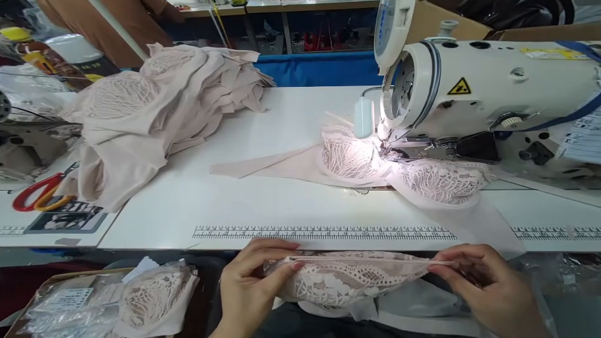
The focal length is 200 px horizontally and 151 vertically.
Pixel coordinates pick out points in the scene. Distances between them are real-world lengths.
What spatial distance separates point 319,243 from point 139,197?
1.094ft

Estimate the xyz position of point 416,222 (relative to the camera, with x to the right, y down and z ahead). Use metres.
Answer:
(0.182, 0.111, 0.313)

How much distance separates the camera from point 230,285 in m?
0.232

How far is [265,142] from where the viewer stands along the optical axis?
432 mm

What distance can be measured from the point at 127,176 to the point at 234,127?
0.762ft

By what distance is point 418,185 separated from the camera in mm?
320

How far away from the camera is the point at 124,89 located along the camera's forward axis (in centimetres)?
33.6

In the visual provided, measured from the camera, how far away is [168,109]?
357 millimetres

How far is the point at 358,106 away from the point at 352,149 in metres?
0.110

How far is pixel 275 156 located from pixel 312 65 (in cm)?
58.7

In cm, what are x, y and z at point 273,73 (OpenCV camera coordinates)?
(-10.0, -48.0, 75.9)

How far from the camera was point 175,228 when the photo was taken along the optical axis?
33.9 centimetres

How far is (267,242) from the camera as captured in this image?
26.6 cm

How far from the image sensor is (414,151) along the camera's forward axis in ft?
1.318

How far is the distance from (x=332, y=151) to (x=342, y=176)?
7.1 centimetres

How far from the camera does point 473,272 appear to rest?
24.2 centimetres

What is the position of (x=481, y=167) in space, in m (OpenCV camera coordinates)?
(0.311, -0.005, 0.332)

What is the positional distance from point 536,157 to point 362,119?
313 millimetres
